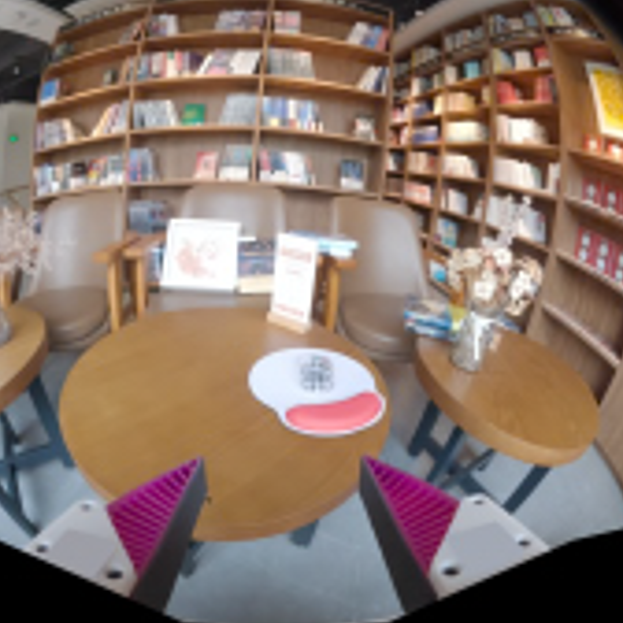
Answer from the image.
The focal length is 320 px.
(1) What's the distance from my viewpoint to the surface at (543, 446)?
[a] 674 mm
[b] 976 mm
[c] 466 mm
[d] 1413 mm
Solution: [c]
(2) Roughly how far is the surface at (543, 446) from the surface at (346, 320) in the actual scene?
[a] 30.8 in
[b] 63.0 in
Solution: [a]
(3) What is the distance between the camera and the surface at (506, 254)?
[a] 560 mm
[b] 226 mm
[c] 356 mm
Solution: [a]
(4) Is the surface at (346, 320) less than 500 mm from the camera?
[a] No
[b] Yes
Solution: [a]
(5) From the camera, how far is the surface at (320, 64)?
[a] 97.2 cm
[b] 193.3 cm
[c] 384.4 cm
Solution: [b]
